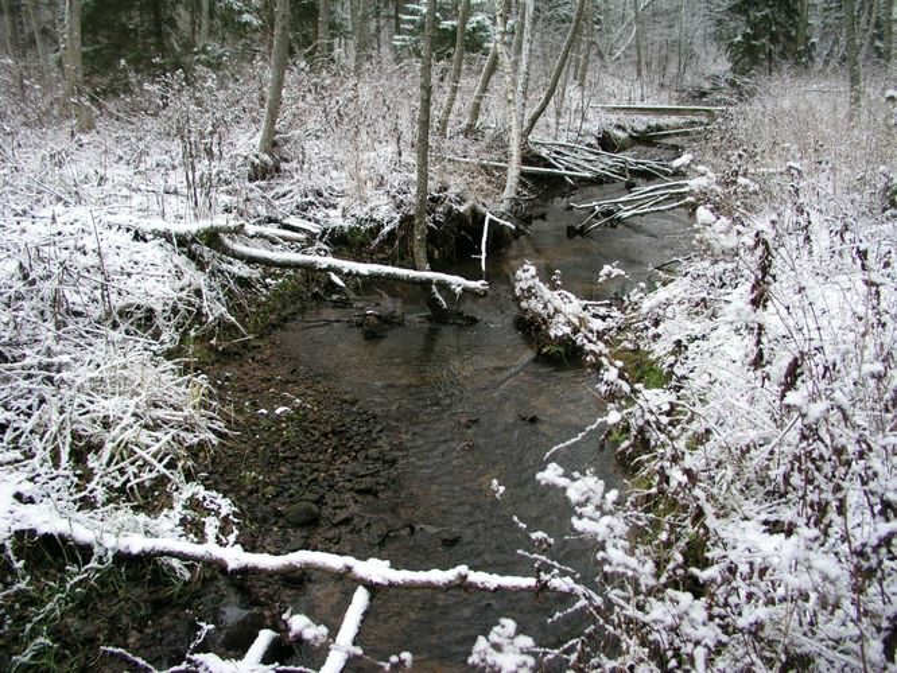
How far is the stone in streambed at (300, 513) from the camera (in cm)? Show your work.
Edge pixels: (284, 514), (320, 514)
Physical span ≈ 26.2 cm
Span in pixels = 320 − 284 = 36 px
Focal length ≈ 570 px
Depth = focal length × physical span / span in pixels = 570 × 26.2 / 36 = 414.8 cm
